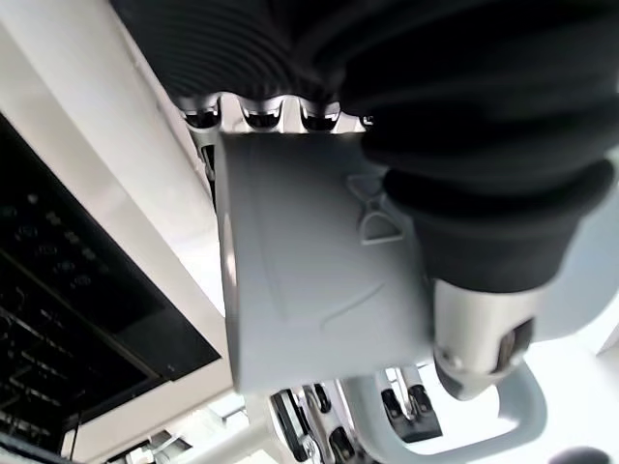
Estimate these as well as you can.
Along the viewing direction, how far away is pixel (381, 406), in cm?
Roughly 9.5 centimetres from the viewpoint.
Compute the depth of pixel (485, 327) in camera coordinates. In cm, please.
7.2 centimetres, roughly.
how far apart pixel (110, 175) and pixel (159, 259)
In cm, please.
The distance is about 10.6 centimetres.
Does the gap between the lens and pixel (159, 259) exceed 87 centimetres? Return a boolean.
False
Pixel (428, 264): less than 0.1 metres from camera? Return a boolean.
True
